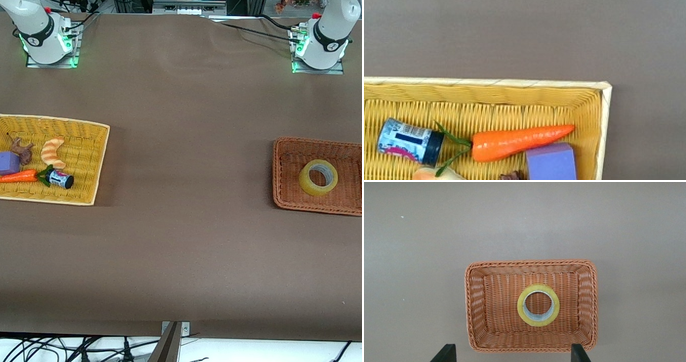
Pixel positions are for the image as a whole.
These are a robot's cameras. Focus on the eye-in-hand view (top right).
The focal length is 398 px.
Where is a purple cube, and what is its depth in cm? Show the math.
Pixel: (552, 172)
Edge pixels: (528, 175), (577, 169)
Apparent span = √((577 − 528)² + (175 − 169)²) = 49 px
Actual span ≈ 6.2 cm
Depth = focal length × actual span ÷ apparent span = 398 × 6.2 ÷ 49 = 50.4 cm
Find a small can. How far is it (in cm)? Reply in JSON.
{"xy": [408, 139], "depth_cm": 51.0}
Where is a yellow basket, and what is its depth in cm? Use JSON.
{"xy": [449, 82], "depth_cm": 47.7}
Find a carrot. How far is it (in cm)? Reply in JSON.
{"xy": [521, 140], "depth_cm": 53.1}
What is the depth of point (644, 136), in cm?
56.4
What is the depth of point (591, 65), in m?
0.548
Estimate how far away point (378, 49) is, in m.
0.541
